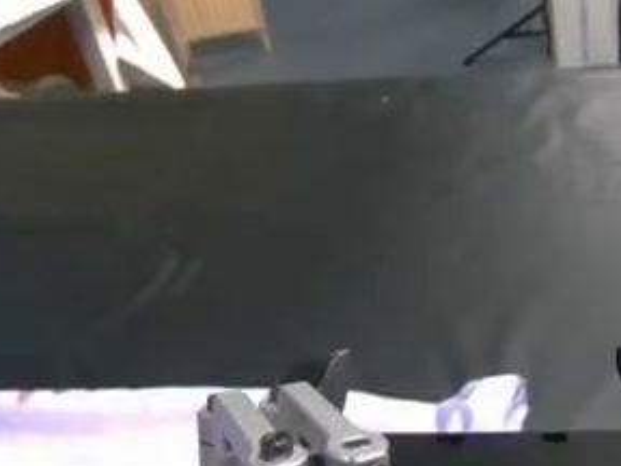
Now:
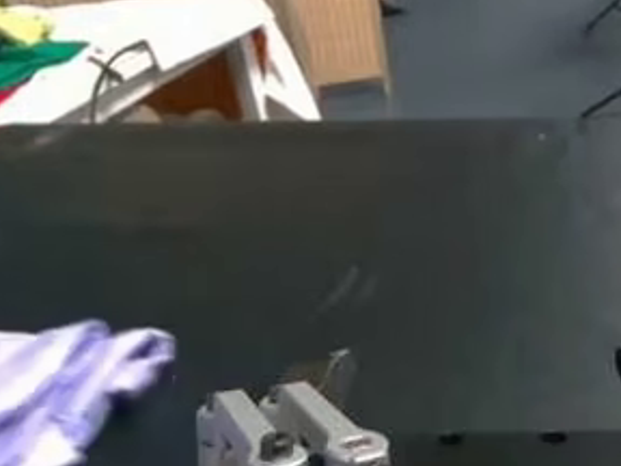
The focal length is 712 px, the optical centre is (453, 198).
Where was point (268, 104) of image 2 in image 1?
[122, 68]
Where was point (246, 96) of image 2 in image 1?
[96, 59]
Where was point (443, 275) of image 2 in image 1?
[271, 260]
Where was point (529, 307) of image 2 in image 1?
[359, 290]
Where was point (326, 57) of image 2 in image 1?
[195, 9]
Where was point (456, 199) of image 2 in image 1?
[291, 173]
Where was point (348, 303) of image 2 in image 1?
[166, 299]
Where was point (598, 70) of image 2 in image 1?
[481, 13]
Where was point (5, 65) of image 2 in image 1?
out of view
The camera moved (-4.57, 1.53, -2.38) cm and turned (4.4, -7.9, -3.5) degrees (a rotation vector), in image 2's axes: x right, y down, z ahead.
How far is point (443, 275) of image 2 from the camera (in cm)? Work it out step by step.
Match in image 1: (271, 260)
Lens distortion: small
With the camera's turn undone = (271, 260) rotated by (-4.4, 7.9, 3.5) degrees = (366, 305)
Disparity in x = 366 - 443 = -77 px
Pixels from centre = 366 - 453 = -87 px
Depth = (focal length · move right - pixels from centre · move ahead) / disparity = (712 · (-4.57) - (-87) · (-2.38)) / (-77) = (-3253.84 - 207.06) / (-77) = -3460.9 / (-77) = 44.9 cm
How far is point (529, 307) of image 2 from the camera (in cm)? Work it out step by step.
Match in image 1: (359, 290)
Lens distortion: small
With the camera's turn undone = (359, 290) rotated by (-4.4, 7.9, 3.5) degrees = (450, 342)
Disparity in x = 450 - 529 = -79 px
Pixels from centre = 450 - 453 = -3 px
Depth = (focal length · move right - pixels from centre · move ahead) / disparity = (712 · (-4.57) - (-3) · (-2.38)) / (-79) = (-3253.84 - 7.14) / (-79) = -3260.98 / (-79) = 41.3 cm
